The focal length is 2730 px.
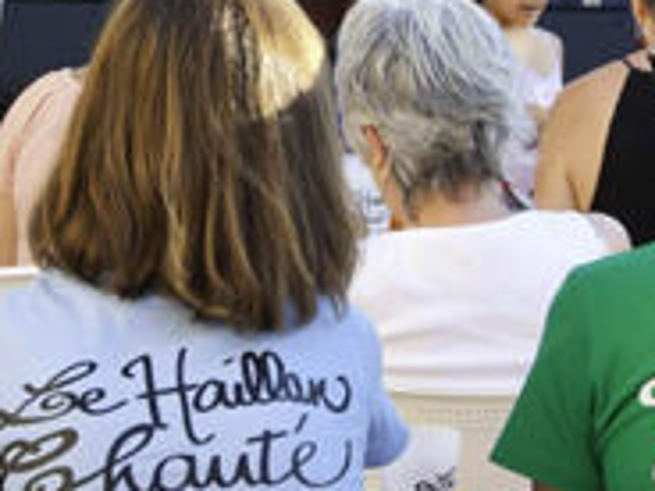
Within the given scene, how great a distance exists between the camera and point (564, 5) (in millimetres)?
7461

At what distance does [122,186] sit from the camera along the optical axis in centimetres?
224

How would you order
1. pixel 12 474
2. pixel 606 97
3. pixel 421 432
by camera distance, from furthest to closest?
pixel 606 97
pixel 421 432
pixel 12 474

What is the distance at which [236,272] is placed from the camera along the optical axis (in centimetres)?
222

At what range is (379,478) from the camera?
3.01 m

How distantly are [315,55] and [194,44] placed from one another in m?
0.12

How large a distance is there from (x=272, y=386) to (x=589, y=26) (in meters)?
4.64

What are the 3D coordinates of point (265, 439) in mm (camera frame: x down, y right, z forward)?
(158, -51, 2222)

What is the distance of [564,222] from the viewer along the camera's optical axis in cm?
332

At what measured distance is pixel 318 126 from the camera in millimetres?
2309

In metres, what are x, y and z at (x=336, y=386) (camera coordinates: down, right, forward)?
(0.12, 0.01, 2.29)

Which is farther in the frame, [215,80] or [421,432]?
[421,432]

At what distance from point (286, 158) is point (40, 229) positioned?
217 millimetres

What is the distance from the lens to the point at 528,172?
17.0 feet

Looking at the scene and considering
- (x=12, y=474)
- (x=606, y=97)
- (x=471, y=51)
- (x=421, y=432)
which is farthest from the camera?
(x=606, y=97)

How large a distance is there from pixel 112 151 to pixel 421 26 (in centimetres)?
117

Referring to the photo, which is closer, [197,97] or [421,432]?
[197,97]

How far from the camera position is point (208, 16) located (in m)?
2.26

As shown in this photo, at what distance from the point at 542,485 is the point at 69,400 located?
1.25 feet

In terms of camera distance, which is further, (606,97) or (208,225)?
(606,97)

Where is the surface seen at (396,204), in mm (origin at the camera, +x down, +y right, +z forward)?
(-51, 85, 3396)

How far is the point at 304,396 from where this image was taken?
2258mm

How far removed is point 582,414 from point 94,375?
39cm
